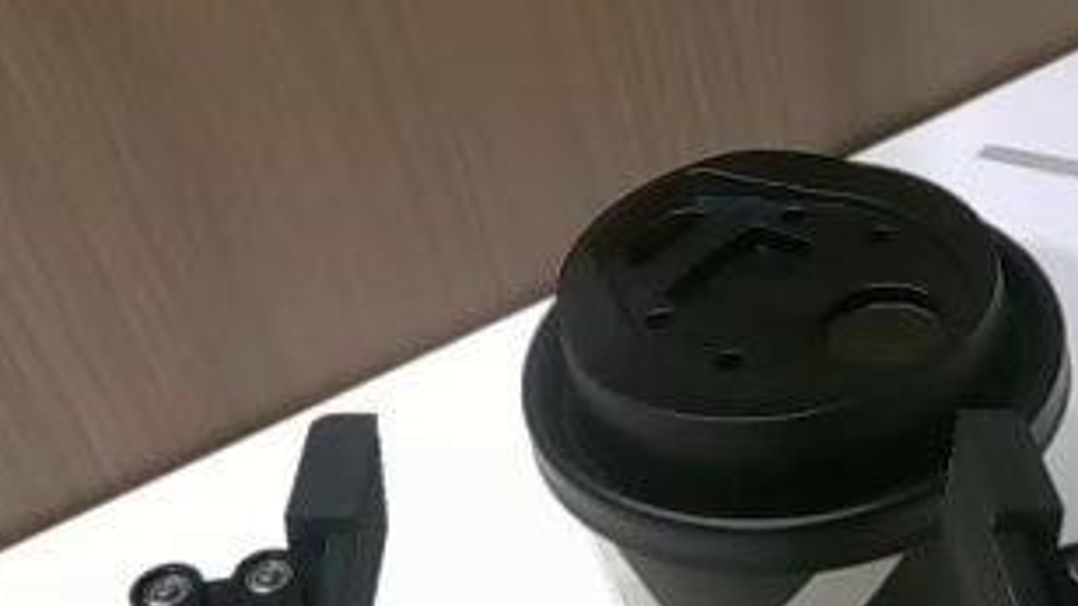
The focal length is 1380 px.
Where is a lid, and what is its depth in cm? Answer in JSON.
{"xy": [754, 359], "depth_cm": 20.1}
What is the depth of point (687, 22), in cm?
41.3
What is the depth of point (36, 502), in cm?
37.9
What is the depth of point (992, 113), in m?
0.463
